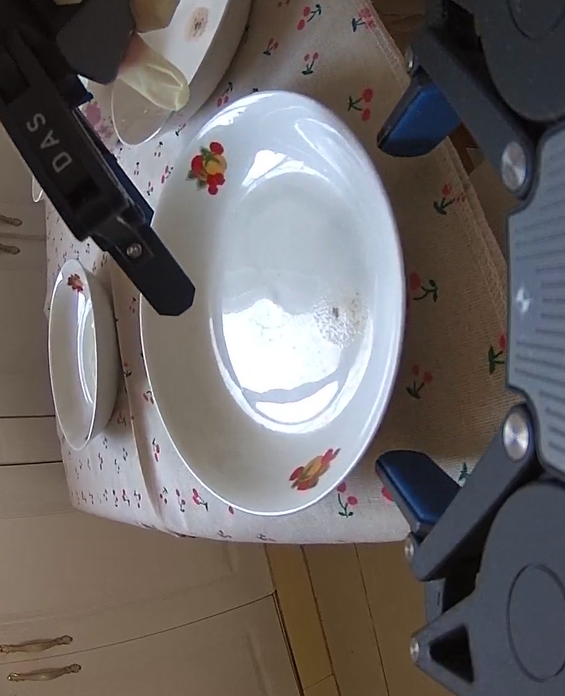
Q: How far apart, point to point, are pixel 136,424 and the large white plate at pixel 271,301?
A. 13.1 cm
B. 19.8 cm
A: B.
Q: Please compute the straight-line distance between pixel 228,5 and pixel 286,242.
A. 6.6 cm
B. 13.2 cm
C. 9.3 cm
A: B.
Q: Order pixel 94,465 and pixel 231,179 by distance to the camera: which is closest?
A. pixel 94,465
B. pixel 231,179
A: B.
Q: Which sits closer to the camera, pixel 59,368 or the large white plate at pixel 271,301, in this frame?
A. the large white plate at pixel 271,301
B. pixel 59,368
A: A.
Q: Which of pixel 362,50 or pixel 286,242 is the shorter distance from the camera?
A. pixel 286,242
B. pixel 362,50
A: B.
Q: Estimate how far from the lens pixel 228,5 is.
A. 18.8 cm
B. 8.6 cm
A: A.
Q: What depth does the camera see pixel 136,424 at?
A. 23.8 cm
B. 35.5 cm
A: B.
